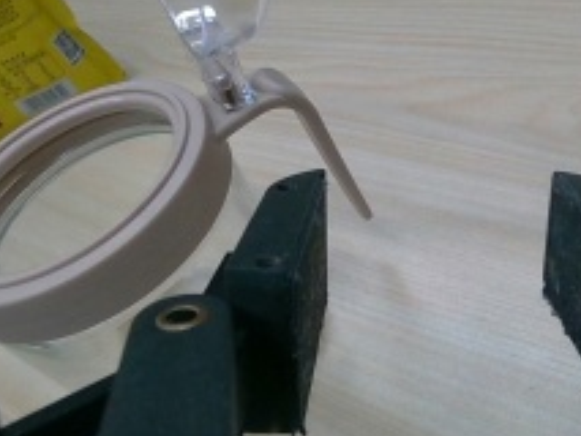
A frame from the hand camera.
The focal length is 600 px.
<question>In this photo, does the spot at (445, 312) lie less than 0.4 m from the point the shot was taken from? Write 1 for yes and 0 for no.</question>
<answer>1</answer>
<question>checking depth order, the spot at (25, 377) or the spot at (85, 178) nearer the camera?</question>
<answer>the spot at (25, 377)</answer>
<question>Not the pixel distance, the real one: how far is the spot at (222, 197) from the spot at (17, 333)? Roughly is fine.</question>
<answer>0.05 m</answer>
